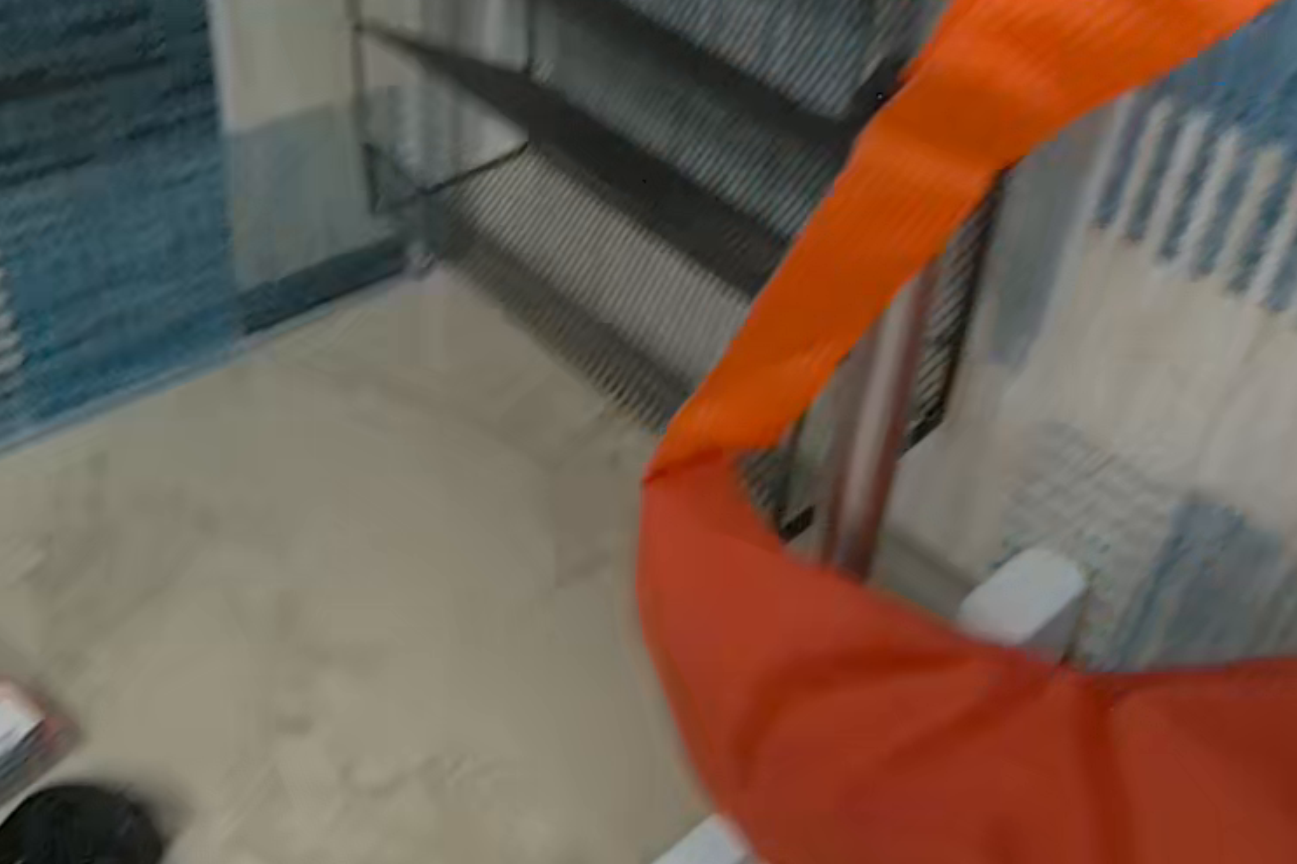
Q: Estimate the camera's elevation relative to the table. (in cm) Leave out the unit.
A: 43.0
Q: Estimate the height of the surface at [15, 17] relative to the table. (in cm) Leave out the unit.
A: 18.8
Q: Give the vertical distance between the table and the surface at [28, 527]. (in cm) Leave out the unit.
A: 0.0
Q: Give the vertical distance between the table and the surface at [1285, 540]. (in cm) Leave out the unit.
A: 9.5
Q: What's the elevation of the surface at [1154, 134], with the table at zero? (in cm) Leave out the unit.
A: 23.1
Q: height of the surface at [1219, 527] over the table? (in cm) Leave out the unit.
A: 8.4
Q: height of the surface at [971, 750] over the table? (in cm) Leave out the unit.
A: 12.9
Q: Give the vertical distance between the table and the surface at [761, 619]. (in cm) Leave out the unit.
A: 15.1
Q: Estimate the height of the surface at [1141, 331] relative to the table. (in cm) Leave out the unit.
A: 15.0
